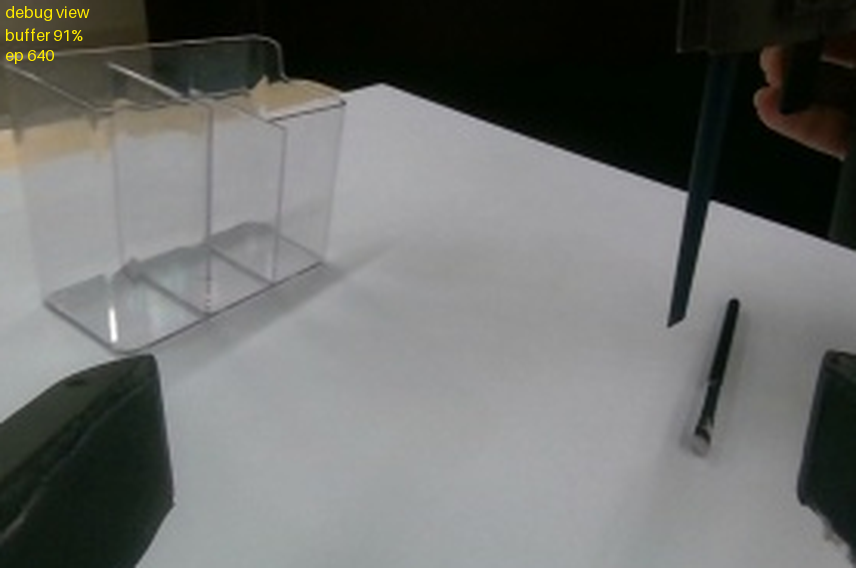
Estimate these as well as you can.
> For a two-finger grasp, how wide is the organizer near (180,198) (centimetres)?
approximately 13.3 cm
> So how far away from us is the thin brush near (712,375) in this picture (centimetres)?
approximately 32.9 cm
